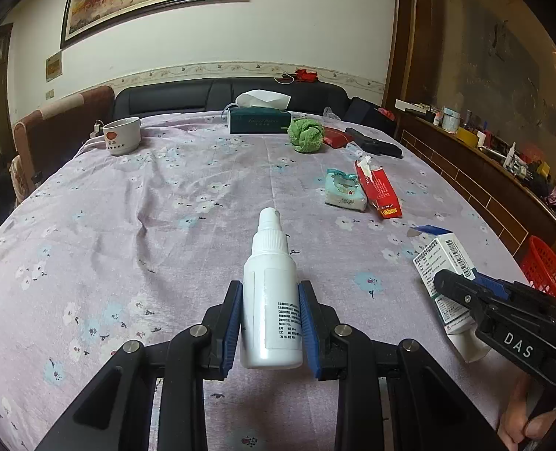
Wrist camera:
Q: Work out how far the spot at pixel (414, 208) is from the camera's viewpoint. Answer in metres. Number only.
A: 0.304
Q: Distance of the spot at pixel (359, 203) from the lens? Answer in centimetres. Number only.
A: 26.6
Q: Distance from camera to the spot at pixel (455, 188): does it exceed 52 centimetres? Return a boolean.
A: True
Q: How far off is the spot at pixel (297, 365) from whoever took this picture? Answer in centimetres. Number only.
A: 9.1
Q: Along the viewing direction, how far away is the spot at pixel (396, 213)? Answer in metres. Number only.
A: 0.273
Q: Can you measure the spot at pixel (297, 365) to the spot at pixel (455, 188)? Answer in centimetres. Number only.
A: 98.6
